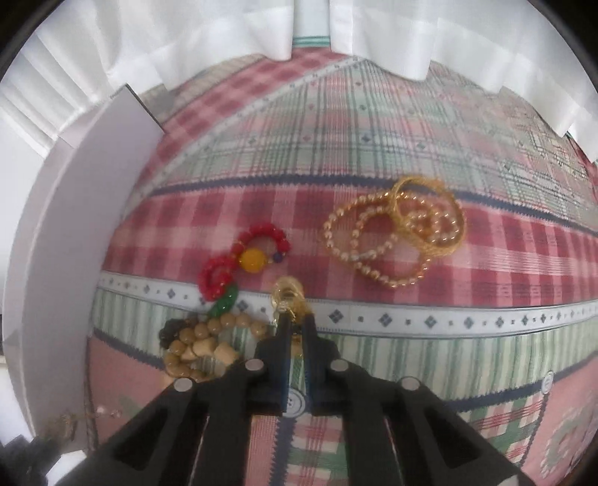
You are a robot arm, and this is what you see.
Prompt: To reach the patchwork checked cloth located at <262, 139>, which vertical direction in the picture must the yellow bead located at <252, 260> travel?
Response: Up

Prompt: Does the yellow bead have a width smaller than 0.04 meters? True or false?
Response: True

